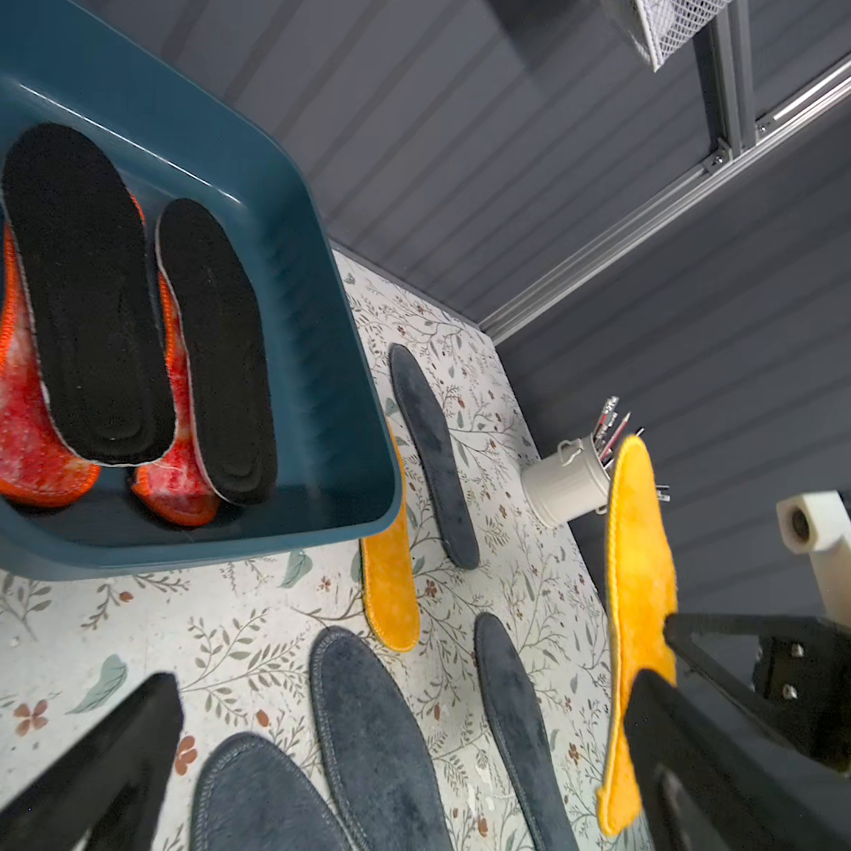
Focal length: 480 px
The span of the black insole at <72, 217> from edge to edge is 7.0cm.
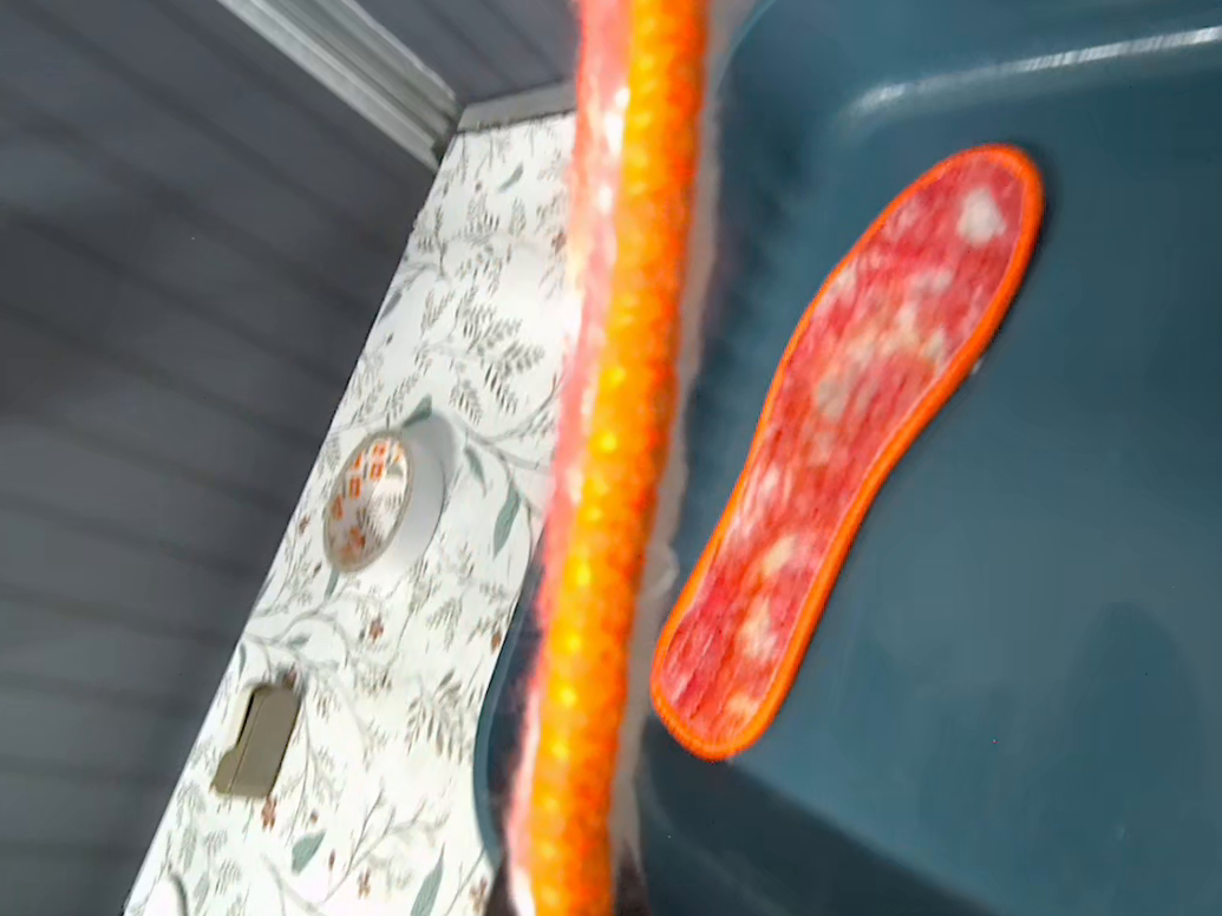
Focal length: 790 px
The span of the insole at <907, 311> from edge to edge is 5.7cm.
